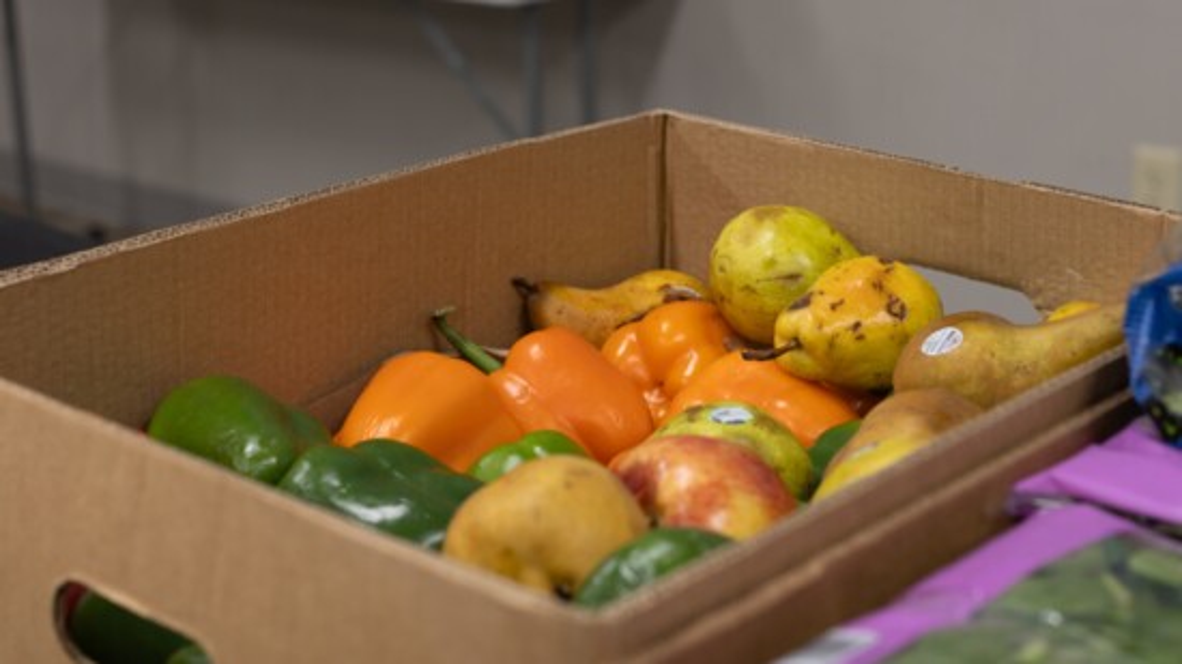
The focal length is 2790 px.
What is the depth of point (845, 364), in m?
1.350
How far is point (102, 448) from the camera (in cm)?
108.6
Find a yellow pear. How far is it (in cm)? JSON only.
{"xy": [1004, 351], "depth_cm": 125.9}
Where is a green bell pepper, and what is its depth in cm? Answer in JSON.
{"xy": [383, 486], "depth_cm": 121.1}
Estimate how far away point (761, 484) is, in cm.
115.1
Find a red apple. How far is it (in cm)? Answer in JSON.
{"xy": [703, 484], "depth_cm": 114.5}
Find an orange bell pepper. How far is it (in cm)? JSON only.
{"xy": [564, 387], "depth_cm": 140.4}
